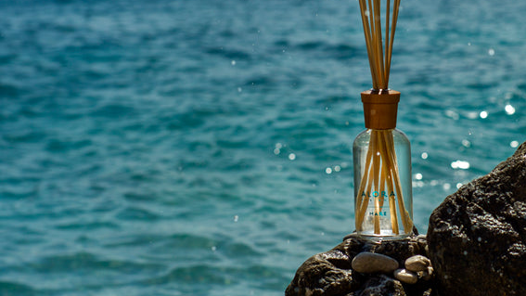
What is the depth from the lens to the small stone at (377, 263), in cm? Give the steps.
Edges: (351, 263), (398, 263)
Real size parallel to the image plane ~ 15.5 cm
Size in the image = 398 - 351 = 47 px
Focal length ~ 770 px
Distance = focal length * real size / size in the image = 770 * 15.5 / 47 = 253.9 cm
